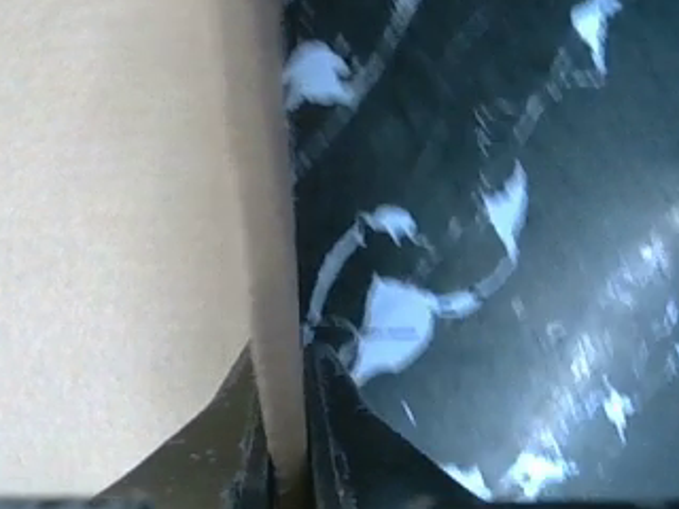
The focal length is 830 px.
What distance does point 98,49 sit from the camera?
0.140 meters

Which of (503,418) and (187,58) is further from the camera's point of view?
(503,418)

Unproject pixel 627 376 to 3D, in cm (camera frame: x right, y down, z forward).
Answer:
(5.4, 2.3, 15.8)

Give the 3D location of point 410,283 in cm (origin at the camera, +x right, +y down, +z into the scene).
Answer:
(1.3, 0.5, 15.3)

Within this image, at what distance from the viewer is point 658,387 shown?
0.159 m

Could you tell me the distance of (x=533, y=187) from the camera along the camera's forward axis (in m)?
0.147

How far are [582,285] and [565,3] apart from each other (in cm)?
5.0

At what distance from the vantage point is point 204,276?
0.501 ft

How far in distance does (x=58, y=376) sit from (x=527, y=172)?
0.096m

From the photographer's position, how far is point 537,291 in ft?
0.503

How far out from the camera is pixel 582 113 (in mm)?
143

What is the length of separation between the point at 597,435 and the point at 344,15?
92mm

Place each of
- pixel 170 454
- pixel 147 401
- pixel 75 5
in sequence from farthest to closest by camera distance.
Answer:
pixel 147 401
pixel 75 5
pixel 170 454

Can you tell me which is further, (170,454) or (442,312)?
(442,312)

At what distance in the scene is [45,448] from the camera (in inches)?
6.46

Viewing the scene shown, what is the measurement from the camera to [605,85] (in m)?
0.142

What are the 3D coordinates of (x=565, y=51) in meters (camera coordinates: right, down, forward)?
(0.038, -0.034, 0.140)

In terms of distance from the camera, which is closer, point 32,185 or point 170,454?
point 170,454

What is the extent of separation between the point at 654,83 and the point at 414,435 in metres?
0.078

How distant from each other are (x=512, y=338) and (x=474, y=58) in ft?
0.170

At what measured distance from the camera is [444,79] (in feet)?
0.465

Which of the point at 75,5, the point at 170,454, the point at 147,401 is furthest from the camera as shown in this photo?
the point at 147,401

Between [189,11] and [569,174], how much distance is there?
71mm
